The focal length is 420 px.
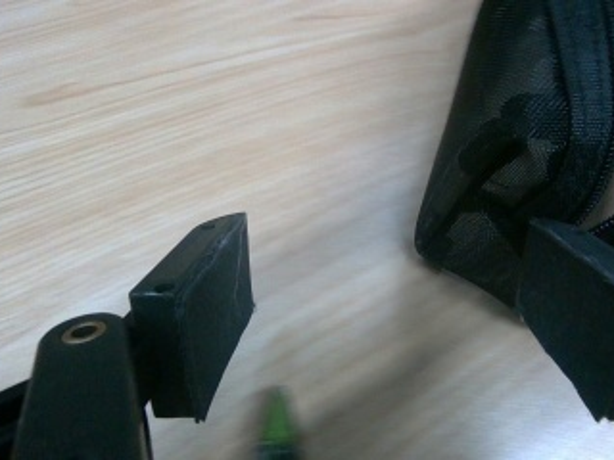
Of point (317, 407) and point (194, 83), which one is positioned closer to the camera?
point (317, 407)

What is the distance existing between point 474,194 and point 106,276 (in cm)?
11.2

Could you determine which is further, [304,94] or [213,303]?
[304,94]

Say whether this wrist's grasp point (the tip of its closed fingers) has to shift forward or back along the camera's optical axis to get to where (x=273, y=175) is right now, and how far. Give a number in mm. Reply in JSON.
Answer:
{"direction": "forward", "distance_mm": 41}

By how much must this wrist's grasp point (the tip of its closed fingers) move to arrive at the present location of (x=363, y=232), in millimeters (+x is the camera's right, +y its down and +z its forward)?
(-1, -7, 28)

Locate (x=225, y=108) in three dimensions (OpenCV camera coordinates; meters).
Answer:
(-0.032, -0.048, 0.169)

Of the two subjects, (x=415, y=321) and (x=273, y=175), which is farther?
(x=273, y=175)

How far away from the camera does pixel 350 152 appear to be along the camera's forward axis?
0.514 ft

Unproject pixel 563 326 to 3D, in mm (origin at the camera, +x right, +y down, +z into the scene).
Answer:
(51, 19, 78)

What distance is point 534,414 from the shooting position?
0.111 meters

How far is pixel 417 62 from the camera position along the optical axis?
18.0 centimetres

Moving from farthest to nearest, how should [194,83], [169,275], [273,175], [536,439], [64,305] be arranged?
[194,83]
[273,175]
[64,305]
[536,439]
[169,275]

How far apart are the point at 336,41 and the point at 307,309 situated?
0.412ft

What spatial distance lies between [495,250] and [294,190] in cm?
7.6

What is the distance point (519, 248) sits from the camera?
9.1 cm

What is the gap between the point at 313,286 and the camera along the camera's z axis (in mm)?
132

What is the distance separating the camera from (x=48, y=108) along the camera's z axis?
171 mm

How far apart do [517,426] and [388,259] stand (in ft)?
0.198

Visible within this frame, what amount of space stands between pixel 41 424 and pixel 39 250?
104 mm

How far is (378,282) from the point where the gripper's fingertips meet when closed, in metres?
0.022

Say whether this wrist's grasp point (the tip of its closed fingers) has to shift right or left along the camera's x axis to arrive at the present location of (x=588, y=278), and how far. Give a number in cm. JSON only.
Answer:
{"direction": "right", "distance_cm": 3.0}

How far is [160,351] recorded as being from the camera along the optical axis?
0.073 meters

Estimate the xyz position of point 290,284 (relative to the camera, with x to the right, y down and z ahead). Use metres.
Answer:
(-0.005, 0.017, 0.132)

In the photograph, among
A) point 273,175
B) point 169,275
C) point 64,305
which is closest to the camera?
point 169,275

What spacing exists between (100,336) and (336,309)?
73 mm

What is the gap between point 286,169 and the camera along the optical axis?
15.4 centimetres

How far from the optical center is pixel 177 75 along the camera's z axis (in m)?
0.178
